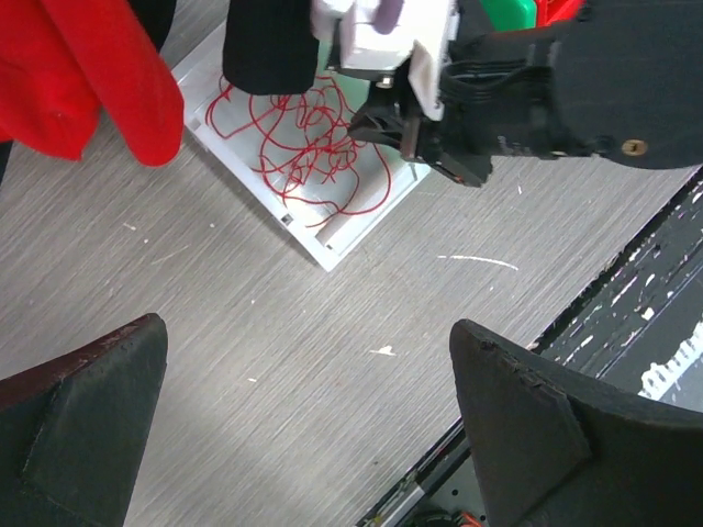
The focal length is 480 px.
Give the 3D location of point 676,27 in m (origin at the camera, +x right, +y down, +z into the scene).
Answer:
(0.088, -0.064, 0.136)

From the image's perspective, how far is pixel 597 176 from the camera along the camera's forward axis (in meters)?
0.462

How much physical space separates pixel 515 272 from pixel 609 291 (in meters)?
0.099

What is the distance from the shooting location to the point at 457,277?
44.2 cm

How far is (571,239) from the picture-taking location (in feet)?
1.516

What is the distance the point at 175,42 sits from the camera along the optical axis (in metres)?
0.374

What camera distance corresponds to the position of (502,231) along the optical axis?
0.447 m

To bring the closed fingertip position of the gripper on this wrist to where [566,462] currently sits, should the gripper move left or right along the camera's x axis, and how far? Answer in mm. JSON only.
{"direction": "right", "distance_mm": 51}

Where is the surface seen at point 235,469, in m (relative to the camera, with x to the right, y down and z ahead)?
(-0.104, 0.184, 0.414)

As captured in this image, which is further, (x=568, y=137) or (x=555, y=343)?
(x=555, y=343)

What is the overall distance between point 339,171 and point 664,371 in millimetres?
379

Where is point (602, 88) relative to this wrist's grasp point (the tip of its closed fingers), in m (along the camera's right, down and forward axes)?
(0.093, -0.074, 0.007)

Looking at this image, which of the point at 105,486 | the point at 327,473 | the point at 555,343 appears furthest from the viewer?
the point at 555,343

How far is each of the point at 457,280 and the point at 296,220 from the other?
181 mm

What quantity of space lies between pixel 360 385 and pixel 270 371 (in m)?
0.083

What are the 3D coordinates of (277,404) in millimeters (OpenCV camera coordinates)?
(-66, 126, 417)

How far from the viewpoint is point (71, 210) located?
369 millimetres

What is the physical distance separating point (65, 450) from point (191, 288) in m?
0.320

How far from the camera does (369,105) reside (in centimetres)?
21.8

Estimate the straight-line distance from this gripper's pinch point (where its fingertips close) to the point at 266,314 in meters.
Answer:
0.268

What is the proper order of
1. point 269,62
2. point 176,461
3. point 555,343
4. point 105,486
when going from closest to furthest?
1. point 105,486
2. point 269,62
3. point 176,461
4. point 555,343

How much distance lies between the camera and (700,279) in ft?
1.613

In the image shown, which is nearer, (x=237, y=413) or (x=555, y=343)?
(x=237, y=413)

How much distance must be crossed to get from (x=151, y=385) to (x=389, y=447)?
0.352 metres

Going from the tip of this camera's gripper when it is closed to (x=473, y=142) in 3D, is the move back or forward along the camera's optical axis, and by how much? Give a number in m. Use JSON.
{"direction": "forward", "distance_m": 0.081}

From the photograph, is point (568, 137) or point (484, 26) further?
point (484, 26)

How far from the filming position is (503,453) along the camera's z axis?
0.110 m
